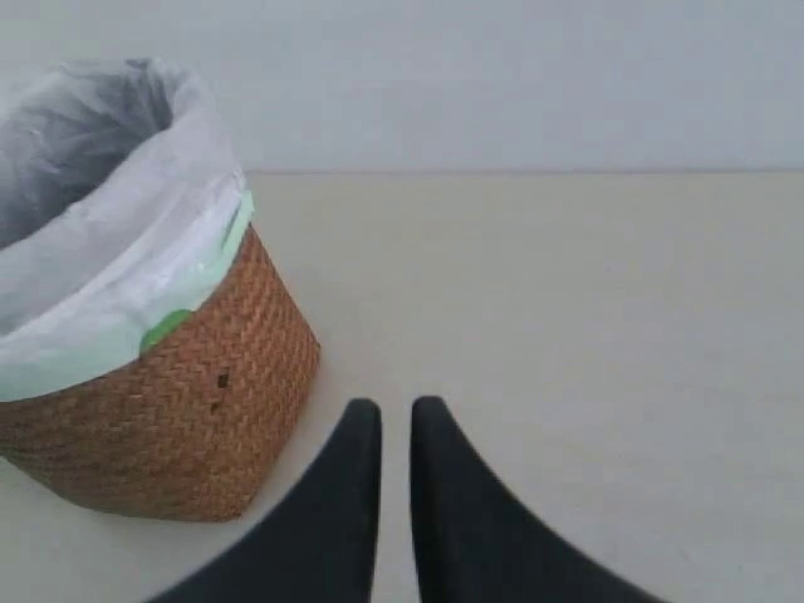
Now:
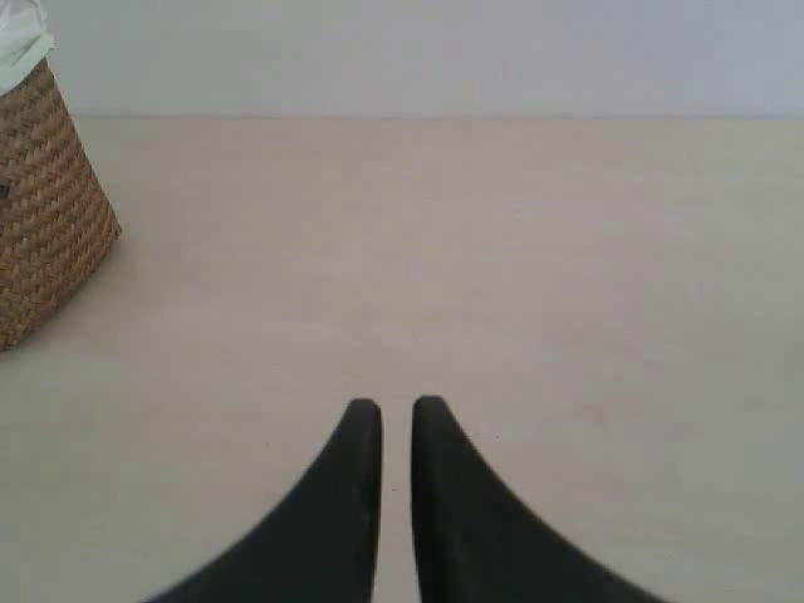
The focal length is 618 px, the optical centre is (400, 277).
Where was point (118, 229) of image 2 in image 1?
[318, 348]
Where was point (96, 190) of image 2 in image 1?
[298, 325]
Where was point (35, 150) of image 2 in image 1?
[247, 324]
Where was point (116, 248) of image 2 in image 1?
[318, 370]
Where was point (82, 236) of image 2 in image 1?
[292, 385]
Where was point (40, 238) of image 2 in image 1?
[258, 408]
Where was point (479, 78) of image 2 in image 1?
[708, 125]
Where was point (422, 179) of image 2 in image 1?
[647, 271]
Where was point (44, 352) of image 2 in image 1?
hidden
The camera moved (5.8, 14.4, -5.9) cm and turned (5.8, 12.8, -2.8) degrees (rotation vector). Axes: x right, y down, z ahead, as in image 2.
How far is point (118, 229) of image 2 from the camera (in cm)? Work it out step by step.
Match in image 1: (318, 348)
Lens distortion: small
With the camera's turn undone = (318, 348) rotated by (-5.8, -12.8, 2.8) degrees = (162, 411)
Disparity in y = 411 − 229 = 182 px
Pixels from centre = 411 − 277 = 134 px
Depth = (focal length × move down − pixels from centre × move ahead) / disparity = (618 × 14.4 − 134 × (-5.9)) / 182 = (8899.2 − (-790.6)) / 182 = 9689.8 / 182 = 53.2 cm
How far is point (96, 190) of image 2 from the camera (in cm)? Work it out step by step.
Match in image 1: (298, 325)
Lens distortion: small
With the camera's turn undone = (298, 325) rotated by (-5.8, -12.8, 2.8) degrees = (142, 385)
Disparity in y = 385 − 190 = 195 px
Pixels from centre = 385 − 277 = 108 px
Depth = (focal length × move down − pixels from centre × move ahead) / disparity = (618 × 14.4 − 108 × (-5.9)) / 195 = (8899.2 − (-637.2)) / 195 = 9536.4 / 195 = 48.9 cm
